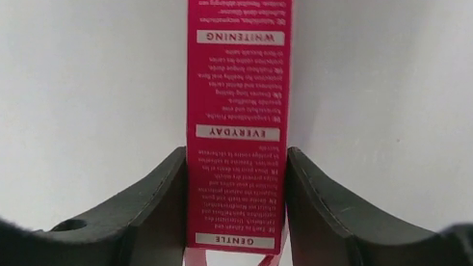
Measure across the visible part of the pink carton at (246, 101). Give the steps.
True span ≈ 3.4 cm
Edges: (187, 100), (289, 103)
Span in pixels = √((289 − 187)² + (103 − 100)²) = 102 px
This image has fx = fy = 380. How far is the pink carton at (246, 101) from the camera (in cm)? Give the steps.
Depth = focal length × true span ÷ span in pixels = 380 × 3.4 ÷ 102 = 12.7 cm
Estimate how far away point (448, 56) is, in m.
0.158
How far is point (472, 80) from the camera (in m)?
0.159
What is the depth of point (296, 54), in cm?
16.5
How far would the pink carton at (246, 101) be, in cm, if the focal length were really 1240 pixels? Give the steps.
Depth = focal length × true span ÷ span in pixels = 1240 × 3.4 ÷ 102 = 41.3 cm
